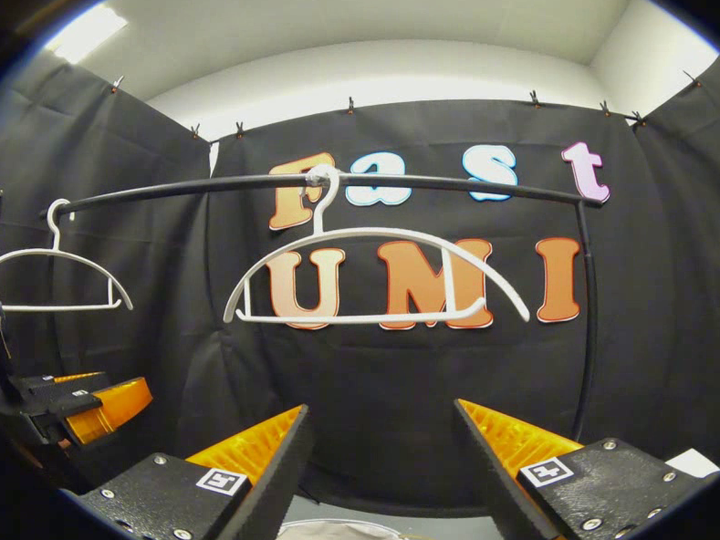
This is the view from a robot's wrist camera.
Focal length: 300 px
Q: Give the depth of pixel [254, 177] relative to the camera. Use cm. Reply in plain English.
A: About 36.9 centimetres from the camera.
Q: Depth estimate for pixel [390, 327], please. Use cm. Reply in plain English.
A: Somewhere near 101.5 centimetres.
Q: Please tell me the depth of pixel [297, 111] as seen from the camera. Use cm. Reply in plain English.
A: Roughly 130.2 centimetres from the viewpoint.
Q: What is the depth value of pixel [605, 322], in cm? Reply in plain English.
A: About 74.0 centimetres from the camera.
